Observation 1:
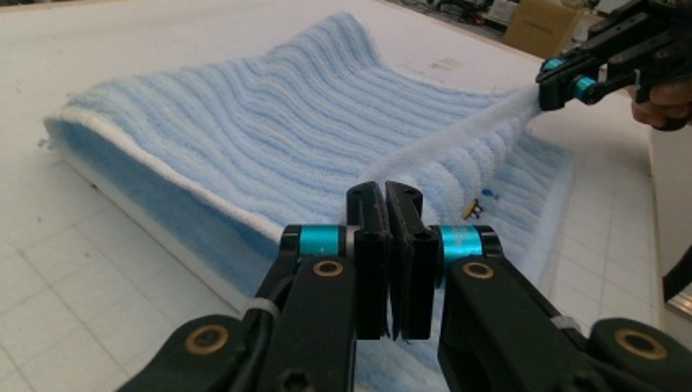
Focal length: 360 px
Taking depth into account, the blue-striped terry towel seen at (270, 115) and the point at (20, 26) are 23.7 cm apart.
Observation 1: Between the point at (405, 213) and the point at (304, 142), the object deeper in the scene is the point at (304, 142).
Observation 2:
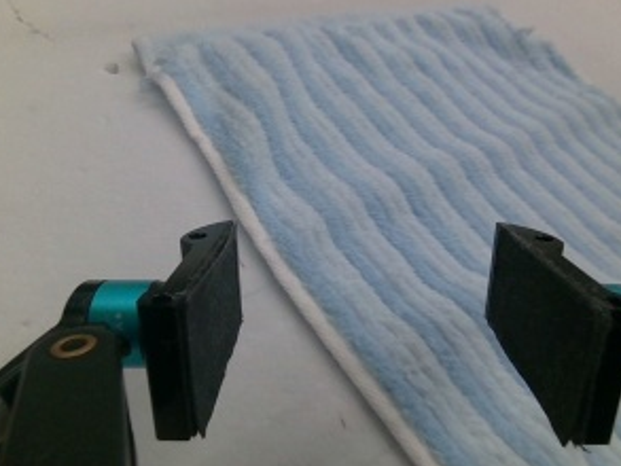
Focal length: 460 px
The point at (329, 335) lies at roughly 13.9 cm from the camera.
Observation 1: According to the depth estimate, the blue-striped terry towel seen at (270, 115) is 22.4 cm from the camera.
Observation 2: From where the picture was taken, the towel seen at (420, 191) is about 19.0 cm away.
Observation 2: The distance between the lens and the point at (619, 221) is 21.5 cm.
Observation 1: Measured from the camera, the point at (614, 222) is 23.2 cm away.
